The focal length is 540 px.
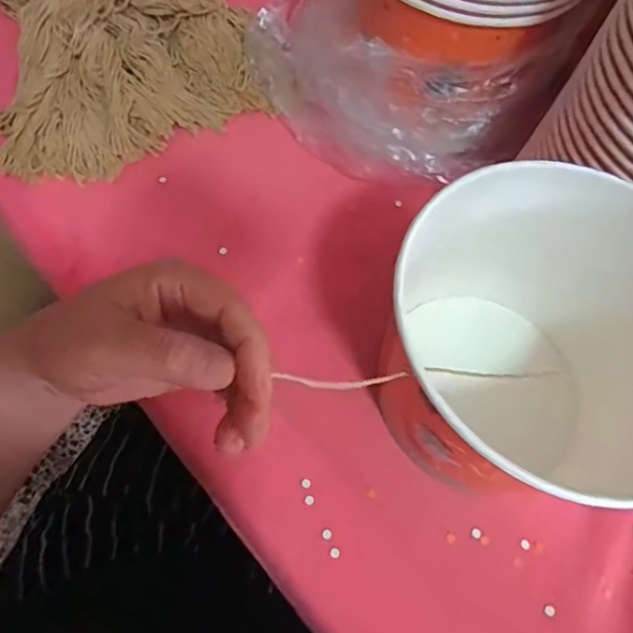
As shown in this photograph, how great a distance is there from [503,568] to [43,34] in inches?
19.44

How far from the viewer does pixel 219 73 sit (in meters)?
0.44

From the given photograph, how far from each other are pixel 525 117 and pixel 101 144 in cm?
32.8

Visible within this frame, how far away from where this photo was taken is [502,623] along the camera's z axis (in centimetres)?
32.3

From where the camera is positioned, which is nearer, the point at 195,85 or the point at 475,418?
the point at 475,418

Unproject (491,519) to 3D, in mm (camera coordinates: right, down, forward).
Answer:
(104, 120, 340)

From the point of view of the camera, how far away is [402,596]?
325 mm

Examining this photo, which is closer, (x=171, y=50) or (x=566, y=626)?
(x=566, y=626)

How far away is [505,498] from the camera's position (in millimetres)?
345

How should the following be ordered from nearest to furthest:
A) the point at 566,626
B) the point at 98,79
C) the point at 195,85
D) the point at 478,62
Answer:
the point at 566,626, the point at 478,62, the point at 98,79, the point at 195,85

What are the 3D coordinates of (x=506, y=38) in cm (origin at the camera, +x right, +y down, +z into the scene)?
(12.2, -18.2, 34.6)

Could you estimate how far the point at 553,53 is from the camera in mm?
372

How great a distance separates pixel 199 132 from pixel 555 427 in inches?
13.45

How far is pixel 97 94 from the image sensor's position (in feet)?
1.31

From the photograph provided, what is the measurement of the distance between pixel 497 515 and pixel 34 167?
0.40 meters

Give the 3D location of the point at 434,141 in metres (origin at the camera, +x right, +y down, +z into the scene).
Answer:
(0.089, -0.135, 0.410)

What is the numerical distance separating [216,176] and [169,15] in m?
0.15

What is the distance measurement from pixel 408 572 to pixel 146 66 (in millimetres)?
401

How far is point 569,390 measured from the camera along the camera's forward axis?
36.4cm

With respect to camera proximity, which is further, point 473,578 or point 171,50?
point 171,50

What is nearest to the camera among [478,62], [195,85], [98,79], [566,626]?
[566,626]

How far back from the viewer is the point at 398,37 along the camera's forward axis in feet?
1.17

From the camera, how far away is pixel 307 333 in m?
0.36
